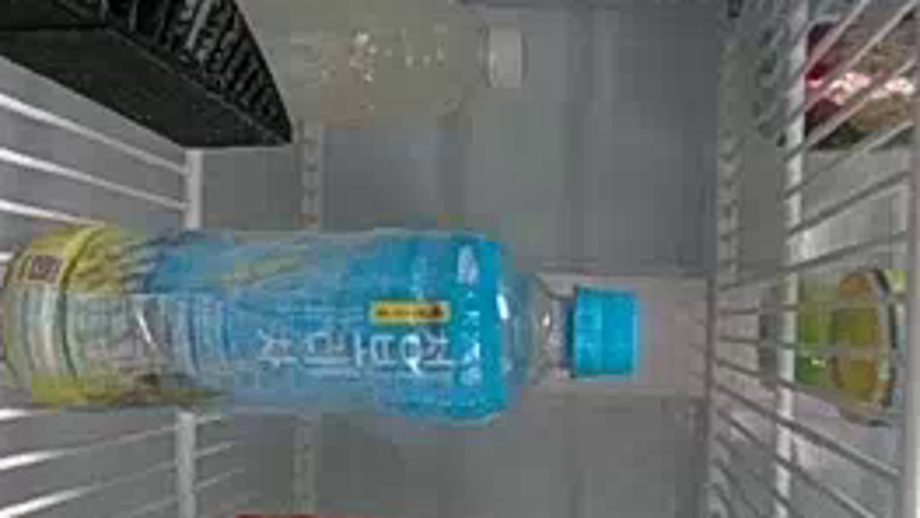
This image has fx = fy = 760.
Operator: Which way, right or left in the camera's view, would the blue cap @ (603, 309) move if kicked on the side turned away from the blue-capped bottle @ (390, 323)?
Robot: left
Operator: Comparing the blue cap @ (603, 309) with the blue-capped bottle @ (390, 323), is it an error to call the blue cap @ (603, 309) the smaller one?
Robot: no
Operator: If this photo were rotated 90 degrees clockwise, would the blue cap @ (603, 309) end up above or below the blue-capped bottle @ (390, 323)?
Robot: below
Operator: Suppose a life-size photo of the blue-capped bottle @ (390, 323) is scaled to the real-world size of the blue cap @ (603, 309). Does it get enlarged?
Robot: no
